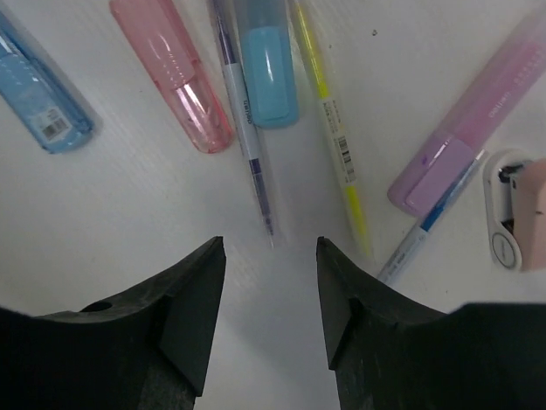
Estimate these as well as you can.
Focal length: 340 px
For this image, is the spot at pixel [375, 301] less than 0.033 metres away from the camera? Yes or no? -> No
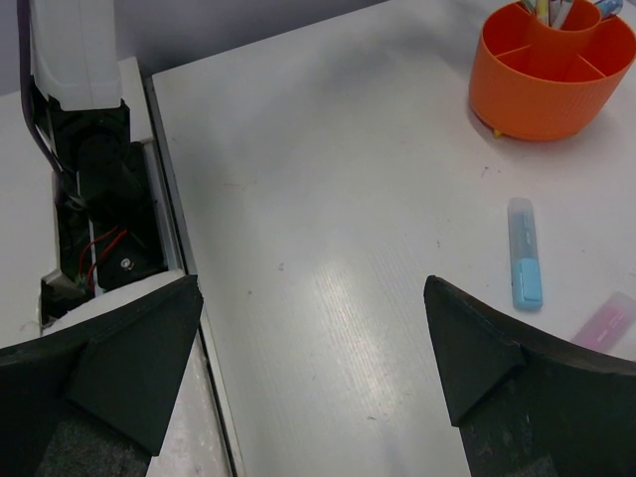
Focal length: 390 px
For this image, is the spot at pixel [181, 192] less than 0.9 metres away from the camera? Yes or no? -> Yes
